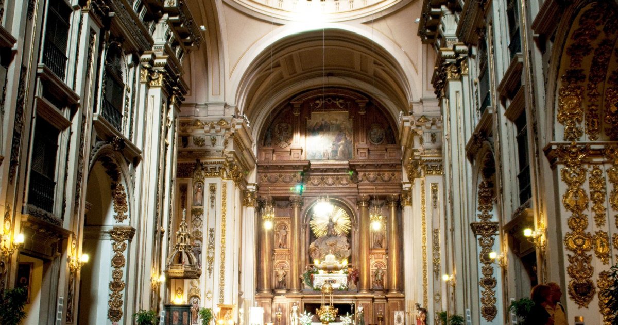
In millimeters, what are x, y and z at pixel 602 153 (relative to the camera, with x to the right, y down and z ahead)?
(4486, -130, 10320)

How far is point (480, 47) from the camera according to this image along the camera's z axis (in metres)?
16.2

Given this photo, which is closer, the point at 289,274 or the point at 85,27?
the point at 85,27

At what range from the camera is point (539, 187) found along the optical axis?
10.8m

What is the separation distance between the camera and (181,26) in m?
18.7

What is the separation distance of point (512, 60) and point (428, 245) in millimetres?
14441

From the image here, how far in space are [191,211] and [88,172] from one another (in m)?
11.2

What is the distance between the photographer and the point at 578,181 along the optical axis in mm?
10148

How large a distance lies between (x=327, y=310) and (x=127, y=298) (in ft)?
50.1

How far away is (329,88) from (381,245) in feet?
27.2

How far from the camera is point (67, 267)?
42.4 feet

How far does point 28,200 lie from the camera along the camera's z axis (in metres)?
11.6

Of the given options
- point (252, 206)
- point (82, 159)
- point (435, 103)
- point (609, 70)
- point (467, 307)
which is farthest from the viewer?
point (252, 206)

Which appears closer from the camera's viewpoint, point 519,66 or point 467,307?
point 519,66

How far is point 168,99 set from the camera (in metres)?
19.0

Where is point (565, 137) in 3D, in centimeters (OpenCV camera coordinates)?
(395, -38, 1040)

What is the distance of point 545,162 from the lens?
1043 cm

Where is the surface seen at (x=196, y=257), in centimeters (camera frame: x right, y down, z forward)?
(-412, 348, 2473)

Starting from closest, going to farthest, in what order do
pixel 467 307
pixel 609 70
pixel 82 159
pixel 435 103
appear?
1. pixel 609 70
2. pixel 82 159
3. pixel 467 307
4. pixel 435 103

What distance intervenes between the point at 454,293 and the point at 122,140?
29.9 ft

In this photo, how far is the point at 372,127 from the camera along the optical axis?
3425cm

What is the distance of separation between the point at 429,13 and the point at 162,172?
869cm

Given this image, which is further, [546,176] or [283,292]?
[283,292]
